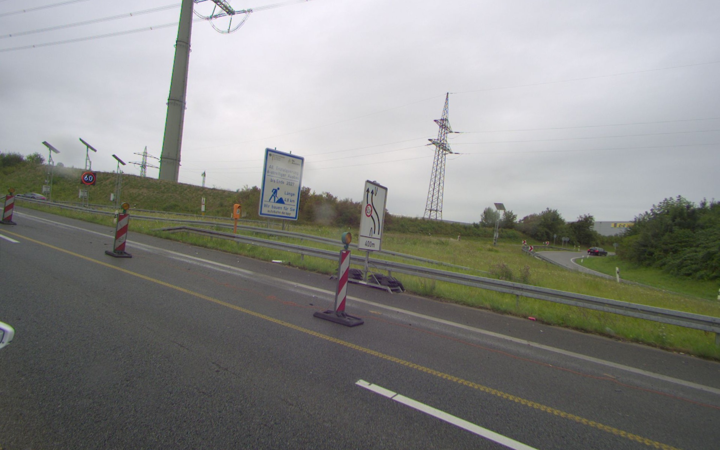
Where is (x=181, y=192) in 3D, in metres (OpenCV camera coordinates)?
(-30.74, -6.90, 63.04)

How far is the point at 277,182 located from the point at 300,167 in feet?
6.91

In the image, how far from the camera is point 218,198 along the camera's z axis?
2505 inches

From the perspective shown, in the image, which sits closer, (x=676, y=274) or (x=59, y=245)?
(x=59, y=245)

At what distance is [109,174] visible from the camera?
219ft

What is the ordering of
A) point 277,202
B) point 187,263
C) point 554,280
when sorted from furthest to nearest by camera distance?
point 277,202, point 554,280, point 187,263

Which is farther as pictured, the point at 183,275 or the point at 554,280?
the point at 554,280

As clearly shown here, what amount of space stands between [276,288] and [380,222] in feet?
13.9

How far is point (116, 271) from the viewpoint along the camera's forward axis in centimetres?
815

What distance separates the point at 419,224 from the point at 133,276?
67110 mm

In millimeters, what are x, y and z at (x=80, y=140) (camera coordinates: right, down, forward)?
(-25381, -8226, 33345)

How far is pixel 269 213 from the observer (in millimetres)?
23832

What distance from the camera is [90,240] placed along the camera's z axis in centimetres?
1362

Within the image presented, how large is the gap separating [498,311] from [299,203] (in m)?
18.2

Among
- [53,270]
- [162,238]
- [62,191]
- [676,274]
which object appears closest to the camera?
[53,270]

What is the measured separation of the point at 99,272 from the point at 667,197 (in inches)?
2295

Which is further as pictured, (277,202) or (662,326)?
(277,202)

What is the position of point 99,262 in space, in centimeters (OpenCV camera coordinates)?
(-640, 64, 905)

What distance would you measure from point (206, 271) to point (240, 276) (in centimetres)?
99

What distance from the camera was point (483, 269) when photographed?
16.6m

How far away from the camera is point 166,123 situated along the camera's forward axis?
7796 centimetres

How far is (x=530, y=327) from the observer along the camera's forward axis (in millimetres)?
7911

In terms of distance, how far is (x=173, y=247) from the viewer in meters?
14.9
